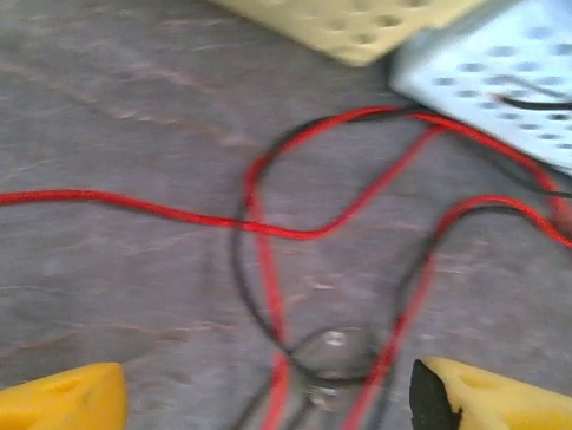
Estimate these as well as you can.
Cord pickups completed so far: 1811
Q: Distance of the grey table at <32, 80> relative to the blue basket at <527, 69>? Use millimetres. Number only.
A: 194
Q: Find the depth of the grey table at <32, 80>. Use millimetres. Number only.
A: 157
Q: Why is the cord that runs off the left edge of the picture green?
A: The cord running off the left edge is red, not green.
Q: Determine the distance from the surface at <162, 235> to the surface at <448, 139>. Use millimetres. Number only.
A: 163
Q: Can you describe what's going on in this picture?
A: Red and black cords loop and cross over one another on a flat surface. Two perforated plastic pieces, one pale yellow and one light blue, sit near the top right. Yellow gripper fingertips poke in at the bottom corners.
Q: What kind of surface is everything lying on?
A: A grey, stone-like surface with faint veins
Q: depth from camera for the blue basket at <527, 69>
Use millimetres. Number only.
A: 196
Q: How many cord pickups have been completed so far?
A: 1811 pickups
